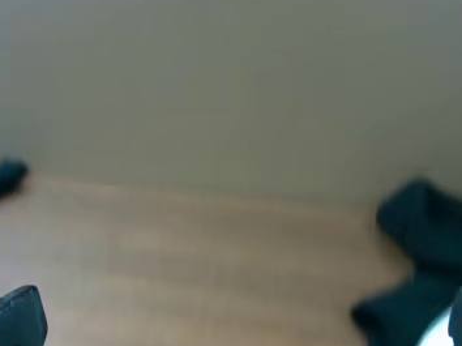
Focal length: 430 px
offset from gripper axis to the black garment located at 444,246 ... 20 centimeters right, 21 centimeters down
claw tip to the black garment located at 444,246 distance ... 43 centimeters
